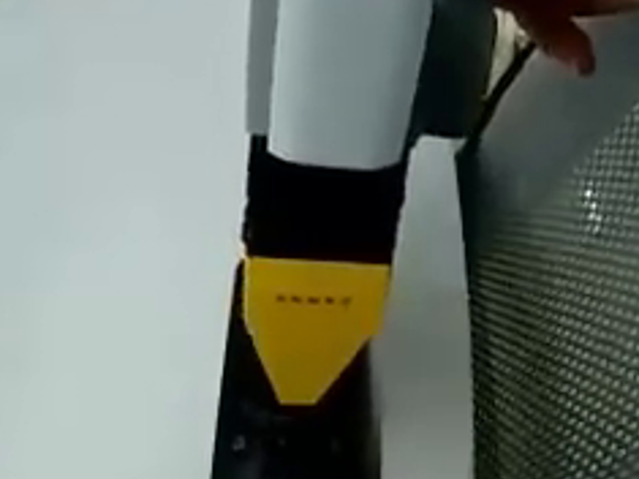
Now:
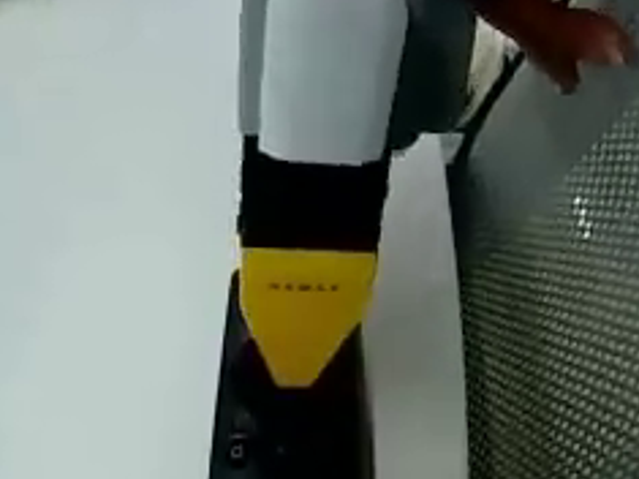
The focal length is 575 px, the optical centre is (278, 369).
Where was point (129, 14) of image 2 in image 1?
[136, 0]
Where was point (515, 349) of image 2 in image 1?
[523, 344]
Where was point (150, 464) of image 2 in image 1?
[153, 456]
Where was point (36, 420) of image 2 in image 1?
[39, 411]
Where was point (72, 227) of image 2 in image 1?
[76, 215]
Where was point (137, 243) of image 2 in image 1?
[141, 232]
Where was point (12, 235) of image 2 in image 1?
[16, 223]
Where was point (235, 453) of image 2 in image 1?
[237, 444]
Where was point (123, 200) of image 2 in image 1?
[128, 187]
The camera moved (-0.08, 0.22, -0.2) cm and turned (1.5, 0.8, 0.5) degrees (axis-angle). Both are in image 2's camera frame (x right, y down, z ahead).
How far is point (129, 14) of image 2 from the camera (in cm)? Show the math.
In image 1: (136, 0)
Lens distortion: too large to triangulate
Depth ≈ 35.4 cm
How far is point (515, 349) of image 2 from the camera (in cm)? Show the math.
In image 1: (523, 344)
Lens distortion: too large to triangulate
Depth ≈ 16.3 cm
